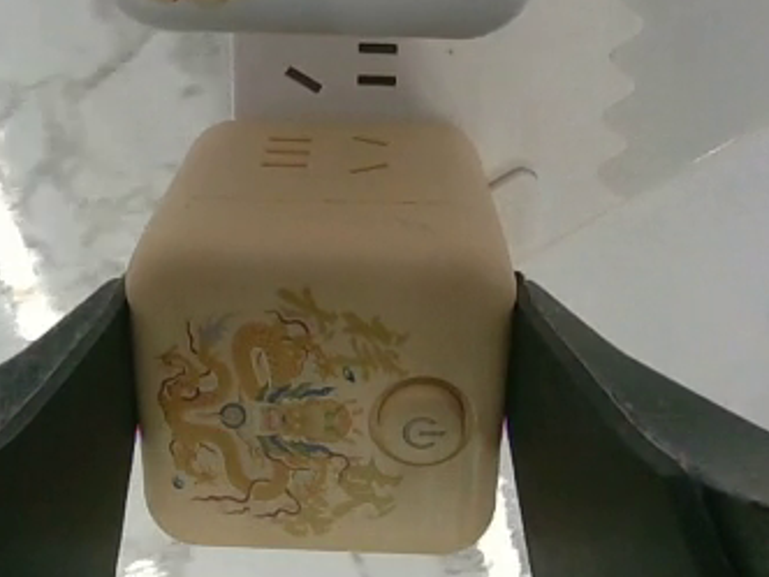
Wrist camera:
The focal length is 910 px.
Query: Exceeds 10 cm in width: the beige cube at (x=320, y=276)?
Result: nope
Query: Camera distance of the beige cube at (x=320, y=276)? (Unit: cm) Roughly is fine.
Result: 12
